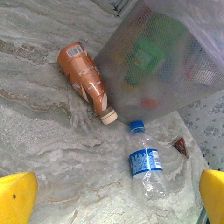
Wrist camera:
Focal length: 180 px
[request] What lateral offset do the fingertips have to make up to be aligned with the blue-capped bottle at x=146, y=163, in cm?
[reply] Something like 5.4 centimeters right.
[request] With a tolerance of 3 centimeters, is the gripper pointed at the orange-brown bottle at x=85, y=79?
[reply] No.
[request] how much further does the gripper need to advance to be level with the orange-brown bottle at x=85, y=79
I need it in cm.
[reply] 26.0 centimeters in the pointing direction.
